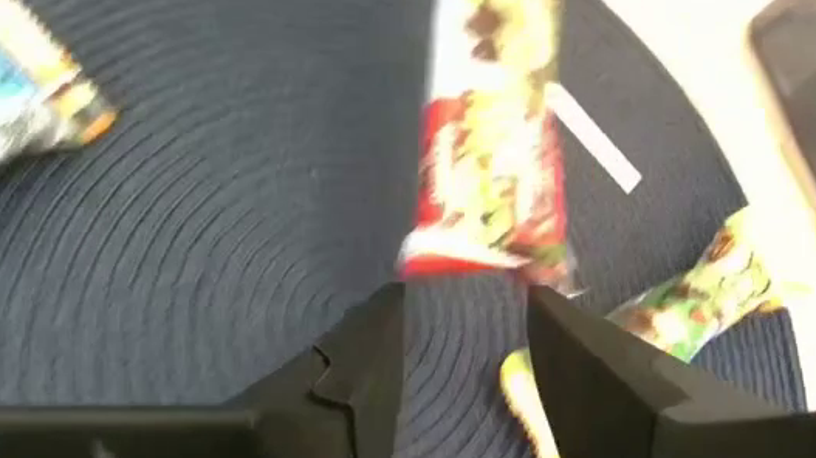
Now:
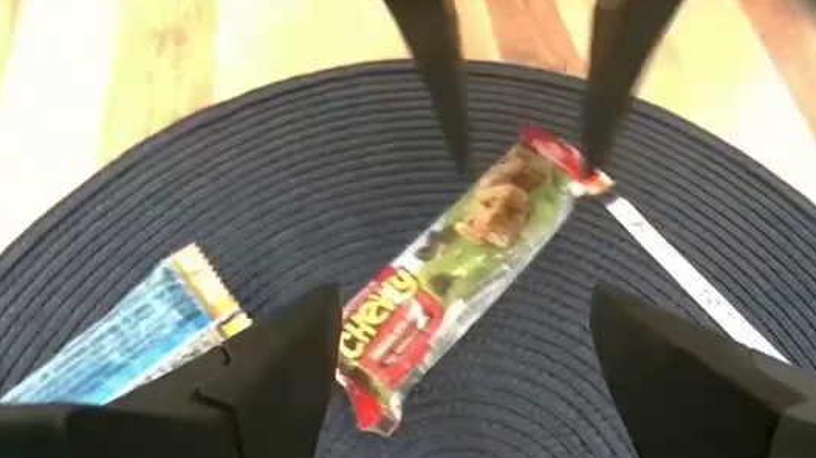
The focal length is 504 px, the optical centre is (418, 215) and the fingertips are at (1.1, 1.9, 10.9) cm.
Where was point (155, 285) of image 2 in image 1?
out of view
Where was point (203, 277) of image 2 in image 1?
[20, 34]
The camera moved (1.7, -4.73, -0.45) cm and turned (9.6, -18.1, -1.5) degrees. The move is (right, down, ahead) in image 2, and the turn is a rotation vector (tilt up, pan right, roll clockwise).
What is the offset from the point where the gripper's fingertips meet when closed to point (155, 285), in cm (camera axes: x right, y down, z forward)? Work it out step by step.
Same point in image 1: out of view, so can't triangulate
Depth by eye ≈ 16.8 cm
Right of the camera = (x - centre x) * depth / focal length = (155 - 418) * 16.8 / 504 = -8.8 cm
Down from the camera = (y - centre y) * depth / focal length = (285 - 215) * 16.8 / 504 = 2.3 cm
From the fingertips = (right, down, depth) - fingertips = (-8.8, 2.3, 16.8) - (1.1, 1.9, 10.9) = (-9.9, 0.4, 5.9) cm
Is that point where the fingertips would close? no
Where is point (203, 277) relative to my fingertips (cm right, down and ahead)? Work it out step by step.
Same point in image 1: (20, 34)
Lens distortion: small
Corrected for the turn = (20, 34) rotated by (-9.6, 18.1, 1.5) degrees = (245, 140)
Parallax in y = 140 - 277 = -137 px
Pixels from centre = 140 - 215 = -75 px
Depth = (focal length * move down - pixels from centre * move ahead) / parallax = (504 * (-4.73) - (-75) * (-0.45)) / (-137) = (-2383.92 - 33.75) / (-137) = -2417.67 / (-137) = 17.6 cm
Right of the camera = (x - centre x) * depth / focal length = (203 - 418) * 17.6 / 504 = -7.5 cm
Down from the camera = (y - centre y) * depth / focal length = (277 - 215) * 17.6 / 504 = 2.2 cm
From the fingertips = (right, down, depth) - fingertips = (-7.5, 2.2, 17.6) - (1.1, 1.9, 10.9) = (-8.6, 0.3, 6.7) cm
Is that point where the fingertips would close? no
